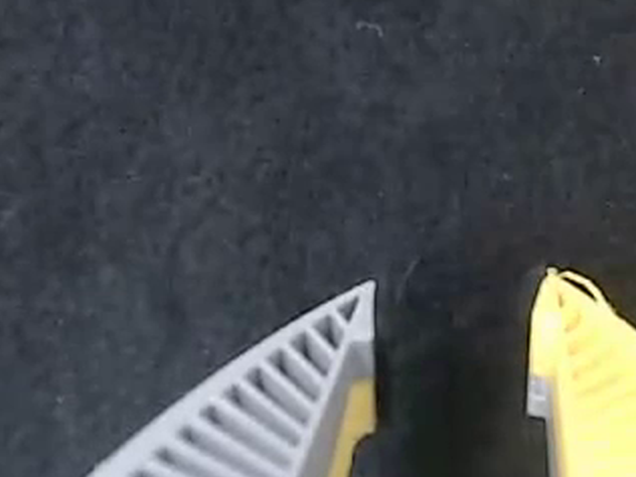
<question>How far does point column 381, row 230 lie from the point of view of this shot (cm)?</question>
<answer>Roughly 13.5 cm from the viewpoint.</answer>
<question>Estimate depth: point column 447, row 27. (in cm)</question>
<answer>Its depth is about 13.3 cm.</answer>
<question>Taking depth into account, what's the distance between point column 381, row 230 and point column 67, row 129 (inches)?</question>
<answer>The distance is about 1.9 in.</answer>
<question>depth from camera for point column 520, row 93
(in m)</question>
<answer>Maybe 0.132 m.</answer>
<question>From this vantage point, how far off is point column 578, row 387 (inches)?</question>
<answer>Somewhere near 4.0 in.</answer>
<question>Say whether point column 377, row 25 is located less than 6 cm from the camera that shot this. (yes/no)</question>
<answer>no</answer>
